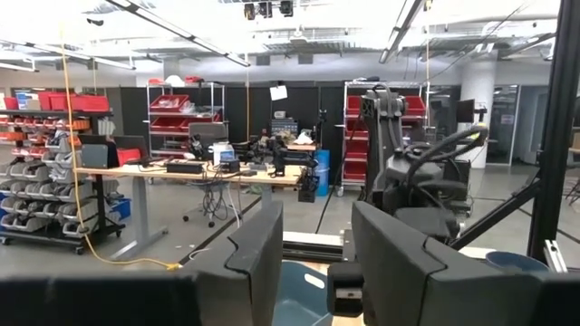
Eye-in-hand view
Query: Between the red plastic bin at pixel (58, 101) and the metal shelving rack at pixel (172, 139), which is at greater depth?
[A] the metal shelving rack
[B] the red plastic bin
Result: [A] the metal shelving rack
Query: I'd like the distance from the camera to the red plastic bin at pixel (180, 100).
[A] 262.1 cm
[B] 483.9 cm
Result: [B] 483.9 cm
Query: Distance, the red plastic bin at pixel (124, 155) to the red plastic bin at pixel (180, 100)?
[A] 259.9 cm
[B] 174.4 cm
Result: [A] 259.9 cm
